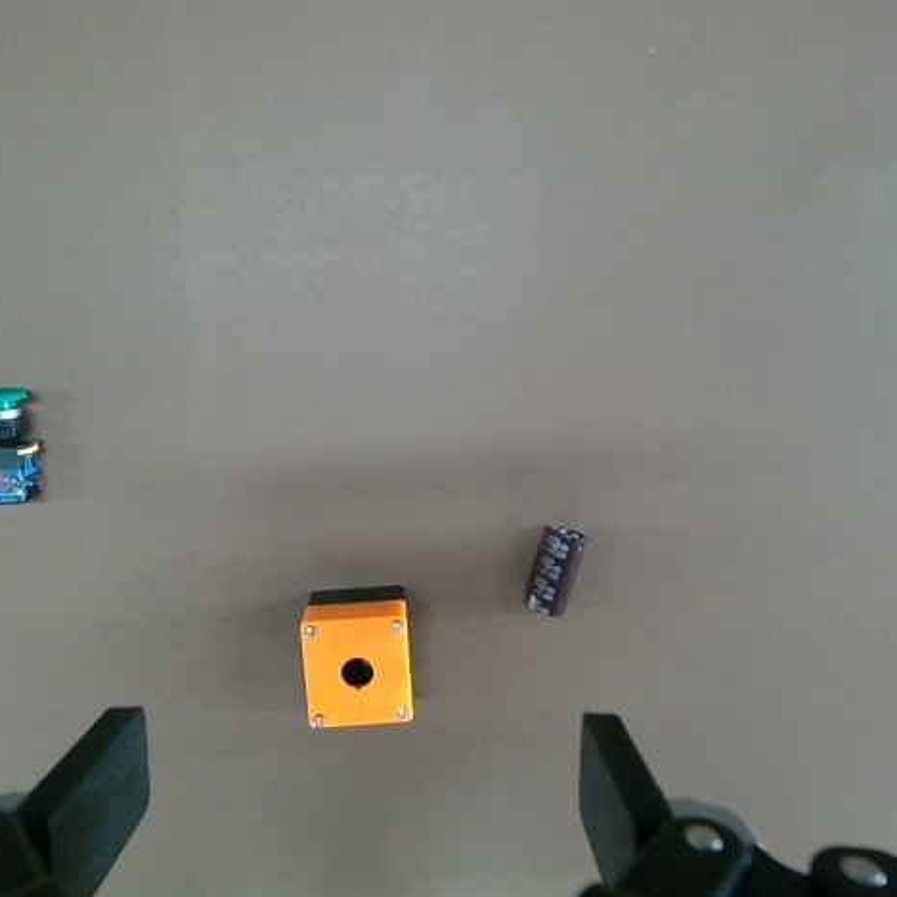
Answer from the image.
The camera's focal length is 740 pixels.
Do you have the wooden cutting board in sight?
No

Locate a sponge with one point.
No sponge in this image

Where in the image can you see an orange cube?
(356, 662)

